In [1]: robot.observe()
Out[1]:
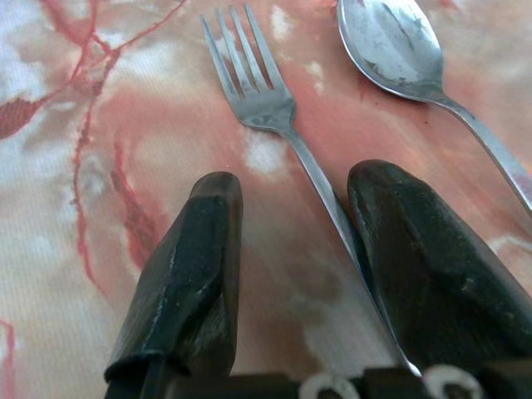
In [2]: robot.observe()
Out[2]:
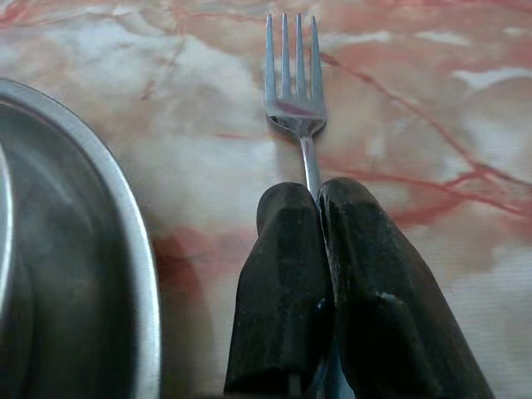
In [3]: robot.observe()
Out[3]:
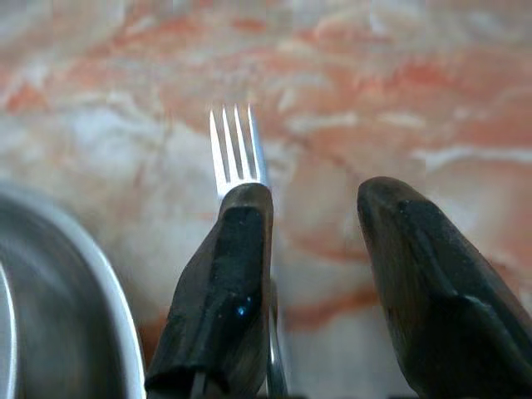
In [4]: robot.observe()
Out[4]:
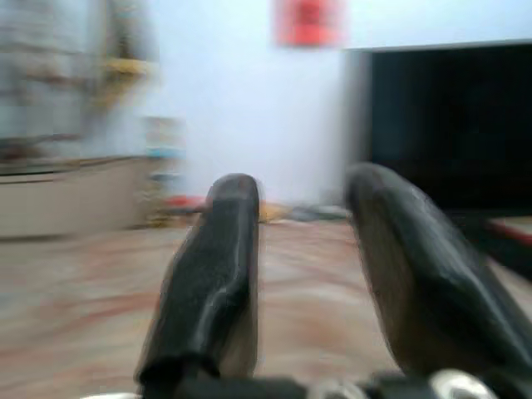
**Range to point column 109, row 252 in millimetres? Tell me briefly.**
Depth: 836 mm.

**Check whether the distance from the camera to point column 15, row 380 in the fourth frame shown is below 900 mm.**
Yes

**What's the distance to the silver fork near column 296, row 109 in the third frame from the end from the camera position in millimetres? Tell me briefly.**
Its depth is about 142 mm.

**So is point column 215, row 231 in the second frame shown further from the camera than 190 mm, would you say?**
No

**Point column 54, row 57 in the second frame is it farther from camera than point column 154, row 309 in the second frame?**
Yes

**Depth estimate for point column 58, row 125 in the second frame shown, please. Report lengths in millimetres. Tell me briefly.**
Looks like 109 mm.

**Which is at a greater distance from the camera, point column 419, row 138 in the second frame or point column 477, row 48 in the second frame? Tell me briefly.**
Point column 477, row 48 in the second frame is further away.

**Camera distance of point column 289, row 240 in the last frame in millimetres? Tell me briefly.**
About 822 mm.

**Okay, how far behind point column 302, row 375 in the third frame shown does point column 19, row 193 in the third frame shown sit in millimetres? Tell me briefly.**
It's 42 mm deeper.

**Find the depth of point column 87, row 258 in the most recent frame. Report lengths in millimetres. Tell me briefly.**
That's 819 mm.

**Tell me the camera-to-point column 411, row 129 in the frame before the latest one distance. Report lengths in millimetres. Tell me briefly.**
It's roughly 168 mm from the lens.

